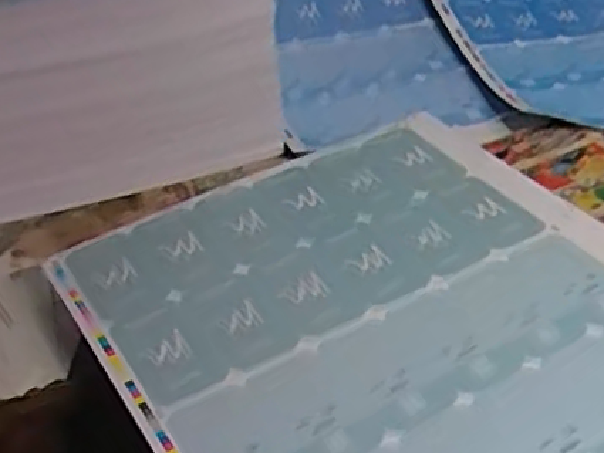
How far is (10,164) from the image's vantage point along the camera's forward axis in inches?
30.10

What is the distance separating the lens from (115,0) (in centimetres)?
72.4

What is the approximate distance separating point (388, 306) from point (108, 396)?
0.242 meters

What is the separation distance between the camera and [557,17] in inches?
39.86

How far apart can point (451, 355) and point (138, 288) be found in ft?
0.787

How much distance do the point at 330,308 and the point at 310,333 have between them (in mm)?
29

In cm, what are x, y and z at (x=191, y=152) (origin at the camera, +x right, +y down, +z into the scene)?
(-10.5, -6.9, 81.6)

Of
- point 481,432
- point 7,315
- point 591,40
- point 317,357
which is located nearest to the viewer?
point 481,432

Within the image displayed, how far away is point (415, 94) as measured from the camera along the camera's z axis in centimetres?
93.5

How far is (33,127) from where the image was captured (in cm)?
76.3

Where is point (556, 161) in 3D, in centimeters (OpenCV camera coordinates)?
(23.7, -6.0, 79.3)

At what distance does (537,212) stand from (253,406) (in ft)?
0.928

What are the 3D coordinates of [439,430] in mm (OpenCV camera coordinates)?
(84, 124, 499)

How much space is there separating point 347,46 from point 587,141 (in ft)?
0.994

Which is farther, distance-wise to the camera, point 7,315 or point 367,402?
point 7,315

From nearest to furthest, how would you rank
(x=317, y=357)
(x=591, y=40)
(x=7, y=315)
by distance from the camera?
(x=317, y=357), (x=7, y=315), (x=591, y=40)

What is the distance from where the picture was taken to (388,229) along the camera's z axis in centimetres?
66.1

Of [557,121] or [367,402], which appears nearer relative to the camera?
[367,402]

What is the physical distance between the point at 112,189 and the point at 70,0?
18.1 centimetres

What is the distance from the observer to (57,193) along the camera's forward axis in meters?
0.803

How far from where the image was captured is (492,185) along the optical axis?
2.279ft

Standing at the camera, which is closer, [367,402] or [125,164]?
[367,402]

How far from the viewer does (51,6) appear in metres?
0.705
